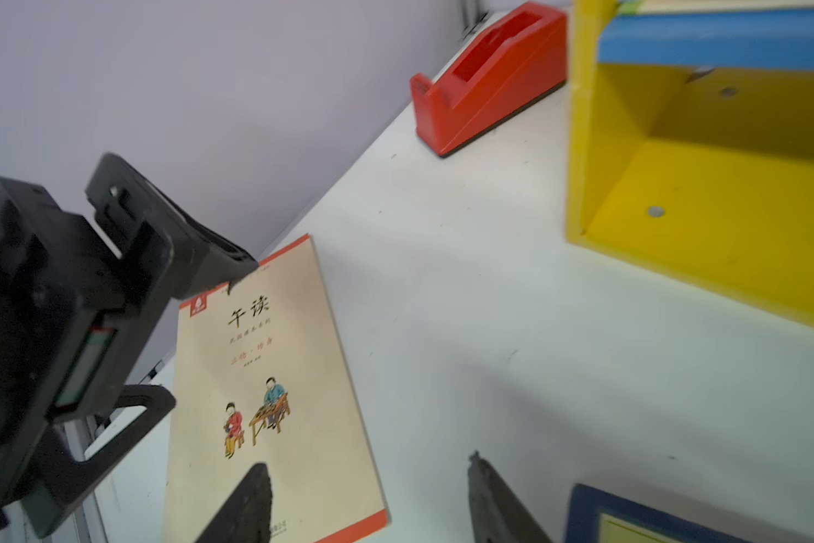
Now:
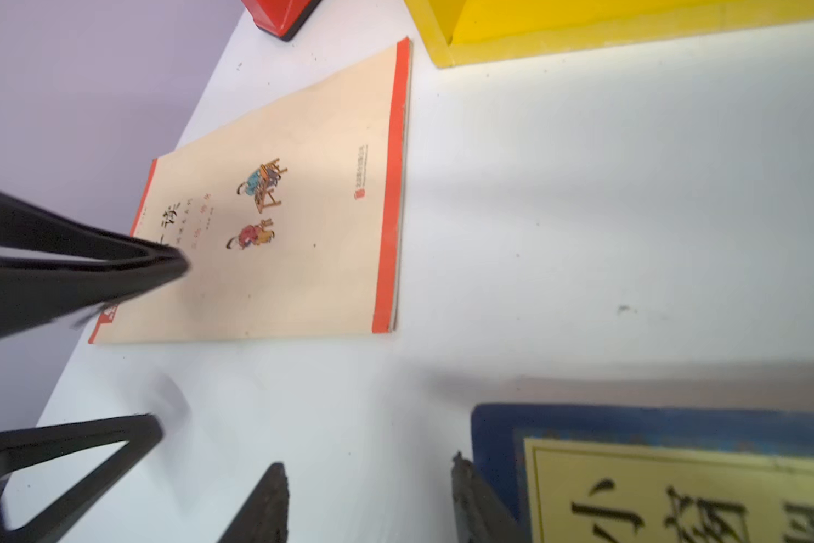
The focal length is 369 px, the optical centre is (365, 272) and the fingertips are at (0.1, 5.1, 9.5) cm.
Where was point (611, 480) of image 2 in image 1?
out of view
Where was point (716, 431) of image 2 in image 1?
out of view
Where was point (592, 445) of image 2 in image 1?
[644, 530]
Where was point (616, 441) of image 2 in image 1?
[659, 532]
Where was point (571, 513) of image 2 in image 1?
out of view
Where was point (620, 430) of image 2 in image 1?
[663, 526]
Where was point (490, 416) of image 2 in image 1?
[583, 493]
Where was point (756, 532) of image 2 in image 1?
out of view
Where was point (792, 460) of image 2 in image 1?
out of view
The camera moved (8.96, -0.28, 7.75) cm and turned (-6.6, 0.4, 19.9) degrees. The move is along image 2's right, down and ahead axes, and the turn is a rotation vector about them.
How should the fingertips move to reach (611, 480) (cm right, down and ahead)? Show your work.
Match in image 1: out of view, so can't triangulate
Depth by eye: about 9.1 cm
Right of the camera: about 6.1 cm
Down from the camera: about 4.8 cm
From the fingertips = (right, down, depth) - fingertips = (6.1, 4.8, 9.1) - (0.1, 5.1, 9.5) = (6.0, -0.3, -0.4) cm
Would the fingertips close on that exact spot? no
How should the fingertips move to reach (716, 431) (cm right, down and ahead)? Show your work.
Match in image 1: out of view, so can't triangulate
Depth by eye: about 8.6 cm
Right of the camera: about 8.2 cm
Down from the camera: about 3.5 cm
From the fingertips = (right, down, depth) - fingertips = (8.2, 3.5, 8.6) - (0.1, 5.1, 9.5) = (8.1, -1.6, -0.9) cm
Would the fingertips close on that exact spot? no
